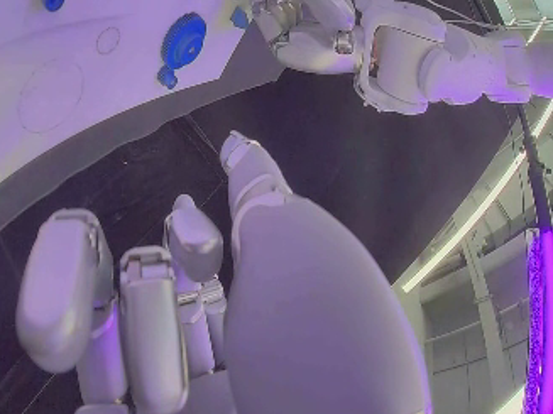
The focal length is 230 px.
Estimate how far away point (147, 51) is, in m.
0.204
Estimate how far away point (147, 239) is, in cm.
75.5
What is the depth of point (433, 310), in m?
2.413
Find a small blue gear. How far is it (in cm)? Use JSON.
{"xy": [185, 39], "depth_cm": 21.5}
